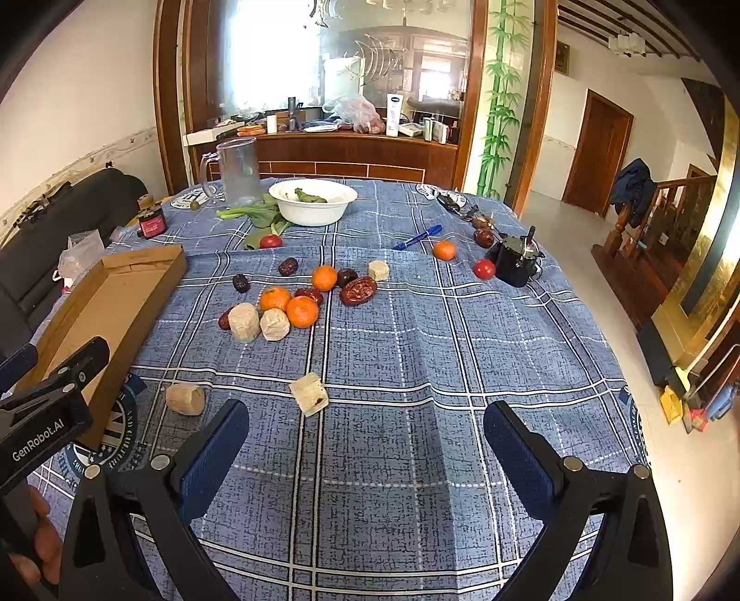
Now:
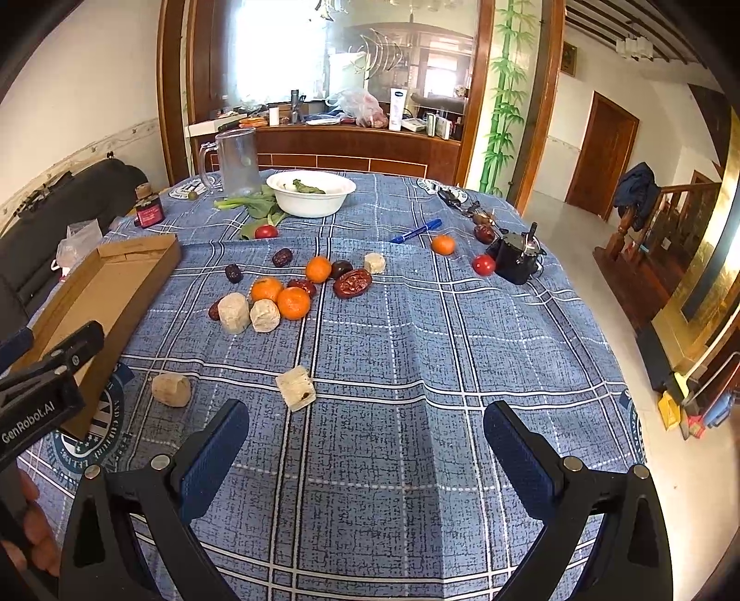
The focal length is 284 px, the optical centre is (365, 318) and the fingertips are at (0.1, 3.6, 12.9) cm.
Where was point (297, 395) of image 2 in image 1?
[310, 401]
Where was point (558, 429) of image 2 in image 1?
[560, 426]
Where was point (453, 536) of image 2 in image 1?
[464, 530]
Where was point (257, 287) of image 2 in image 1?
[266, 296]
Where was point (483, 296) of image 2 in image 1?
[484, 299]
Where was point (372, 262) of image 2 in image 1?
[376, 270]
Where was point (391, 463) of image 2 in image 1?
[403, 462]
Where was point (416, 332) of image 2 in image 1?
[422, 336]
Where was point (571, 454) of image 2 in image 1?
[573, 451]
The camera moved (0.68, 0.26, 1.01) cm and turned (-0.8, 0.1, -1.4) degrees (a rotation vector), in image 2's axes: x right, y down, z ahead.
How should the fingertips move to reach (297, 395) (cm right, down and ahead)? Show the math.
Match in image 1: (310, 401)
Lens distortion: too large to triangulate
Estimated depth ≈ 19.8 cm
Right of the camera ≈ -5.0 cm
Down from the camera ≈ 5.6 cm
Offset = (right, down, depth) − fingertips = (-5.0, 5.6, 19.8) − (0.1, 3.6, 12.9) = (-5.1, 2.0, 6.9) cm
Would the fingertips close on that exact spot? no
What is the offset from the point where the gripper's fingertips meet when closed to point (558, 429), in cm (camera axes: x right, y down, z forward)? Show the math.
Match in image 1: (560, 426)
Lens distortion: too large to triangulate
Estimated depth ≈ 19.9 cm
Right of the camera ≈ 17.4 cm
Down from the camera ≈ 10.0 cm
Offset = (right, down, depth) − fingertips = (17.4, 10.0, 19.9) − (0.1, 3.6, 12.9) = (17.3, 6.4, 7.0) cm
Would the fingertips close on that exact spot? no
